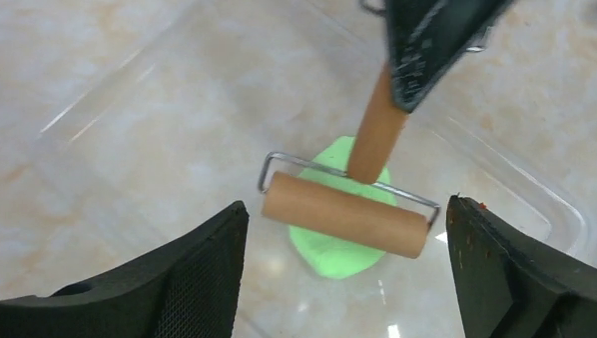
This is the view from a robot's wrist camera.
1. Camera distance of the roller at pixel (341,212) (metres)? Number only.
0.264
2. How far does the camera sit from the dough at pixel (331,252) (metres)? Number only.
0.325
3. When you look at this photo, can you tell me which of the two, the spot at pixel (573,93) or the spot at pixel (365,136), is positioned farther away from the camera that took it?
spot at pixel (573,93)
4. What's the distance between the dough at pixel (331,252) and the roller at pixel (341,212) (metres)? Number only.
0.071
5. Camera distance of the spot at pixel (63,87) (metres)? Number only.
0.388
